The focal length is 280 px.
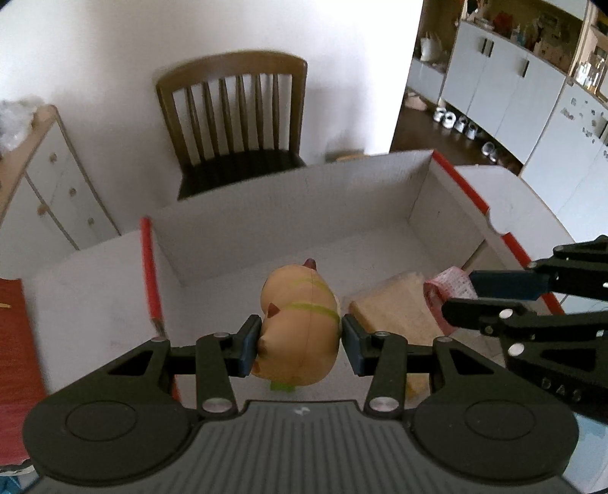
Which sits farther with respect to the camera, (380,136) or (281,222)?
(380,136)

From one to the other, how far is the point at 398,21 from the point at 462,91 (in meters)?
1.51

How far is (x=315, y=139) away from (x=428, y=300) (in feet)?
3.44

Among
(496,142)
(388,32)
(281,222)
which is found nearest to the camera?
(281,222)

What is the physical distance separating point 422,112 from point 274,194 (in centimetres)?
259.3

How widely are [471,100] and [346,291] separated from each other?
2353mm

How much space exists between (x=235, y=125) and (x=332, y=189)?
0.78 metres

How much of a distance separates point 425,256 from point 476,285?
15.3 centimetres

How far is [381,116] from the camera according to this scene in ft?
3.65

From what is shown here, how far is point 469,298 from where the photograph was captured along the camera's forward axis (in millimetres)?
141

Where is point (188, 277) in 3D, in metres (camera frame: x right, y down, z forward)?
(-0.110, 0.024, 0.264)

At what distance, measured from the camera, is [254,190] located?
0.709 ft

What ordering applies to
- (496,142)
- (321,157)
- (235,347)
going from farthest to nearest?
(496,142)
(321,157)
(235,347)

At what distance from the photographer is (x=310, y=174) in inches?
8.90

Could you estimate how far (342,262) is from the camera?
0.30m

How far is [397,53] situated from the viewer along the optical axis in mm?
862

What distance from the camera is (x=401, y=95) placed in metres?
1.05

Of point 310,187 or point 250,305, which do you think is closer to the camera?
point 310,187

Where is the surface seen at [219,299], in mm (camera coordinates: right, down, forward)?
(-79, 46, 269)

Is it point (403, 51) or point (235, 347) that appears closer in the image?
point (235, 347)

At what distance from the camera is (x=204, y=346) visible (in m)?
0.09

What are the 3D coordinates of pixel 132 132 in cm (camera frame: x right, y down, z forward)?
(-55.1, -39.6, 75.5)

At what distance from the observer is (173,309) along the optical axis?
196 millimetres
